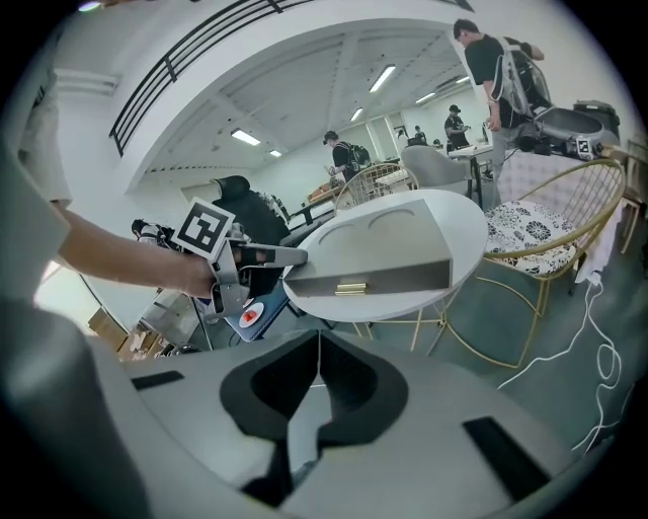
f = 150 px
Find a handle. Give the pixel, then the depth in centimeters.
<351, 289>, 19.4 cm
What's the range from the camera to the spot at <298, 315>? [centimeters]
The spot at <298, 315> sits about 115.3 cm away.
